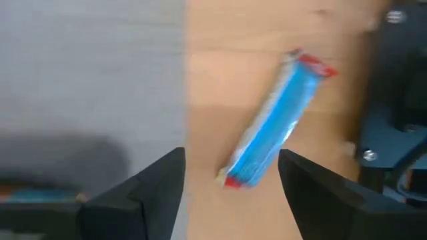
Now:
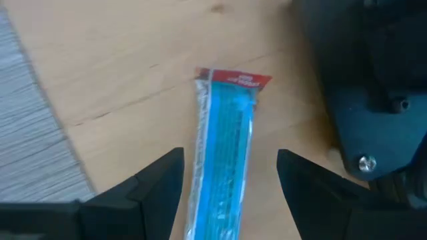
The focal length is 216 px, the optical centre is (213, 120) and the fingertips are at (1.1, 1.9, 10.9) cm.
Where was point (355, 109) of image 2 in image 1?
[380, 118]
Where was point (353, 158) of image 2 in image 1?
[362, 148]
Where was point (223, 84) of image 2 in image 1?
[305, 64]
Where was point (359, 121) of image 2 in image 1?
[378, 127]
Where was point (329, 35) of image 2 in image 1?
[389, 63]
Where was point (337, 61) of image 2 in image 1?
[385, 82]
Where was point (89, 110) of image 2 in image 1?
[209, 41]
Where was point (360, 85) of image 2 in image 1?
[391, 105]
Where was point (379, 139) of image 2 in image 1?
[384, 144]
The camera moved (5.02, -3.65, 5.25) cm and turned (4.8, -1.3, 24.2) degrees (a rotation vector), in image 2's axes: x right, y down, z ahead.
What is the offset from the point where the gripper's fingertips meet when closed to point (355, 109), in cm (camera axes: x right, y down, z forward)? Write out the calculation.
Same point in image 1: (380, 118)
Lens distortion: small
With the camera's turn undone = (380, 118) rotated by (-4.8, 1.3, -24.2) degrees = (374, 66)
Parallax in y = 66 - 109 = -43 px
Pixels from centre = 66 - 120 = -54 px
Depth = (focal length · move down - pixels from centre · move ahead) / parallax = (216 · (-3.65) - (-54) · 5.25) / (-43) = (-788.4 - (-283.5)) / (-43) = -504.9 / (-43) = 11.7 cm
Right of the camera = (x - centre x) · depth / focal length = (355 - 213) · 11.7 / 216 = 7.7 cm
Down from the camera = (y - centre y) · depth / focal length = (109 - 120) · 11.7 / 216 = -0.6 cm
From the fingertips = (right, down, depth) - fingertips = (7.7, -0.6, 11.7) - (1.1, 1.9, 10.9) = (6.6, -2.5, 0.8) cm
Between the fingers? no
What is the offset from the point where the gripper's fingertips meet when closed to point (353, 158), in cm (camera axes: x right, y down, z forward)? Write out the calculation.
Same point in image 1: (362, 148)
Lens distortion: small
With the camera's turn undone = (362, 148) rotated by (-4.8, 1.3, -24.2) degrees = (372, 100)
Parallax in y = 100 - 158 = -58 px
Pixels from centre = 100 - 120 = -20 px
Depth = (focal length · move down - pixels from centre · move ahead) / parallax = (216 · (-3.65) - (-20) · 5.25) / (-58) = (-788.4 - (-105)) / (-58) = -683.4 / (-58) = 11.8 cm
Right of the camera = (x - centre x) · depth / focal length = (353 - 213) · 11.8 / 216 = 7.6 cm
Down from the camera = (y - centre y) · depth / focal length = (158 - 120) · 11.8 / 216 = 2.1 cm
From the fingertips = (right, down, depth) - fingertips = (7.6, 2.1, 11.8) - (1.1, 1.9, 10.9) = (6.5, 0.2, 0.9) cm
Between the fingers? no
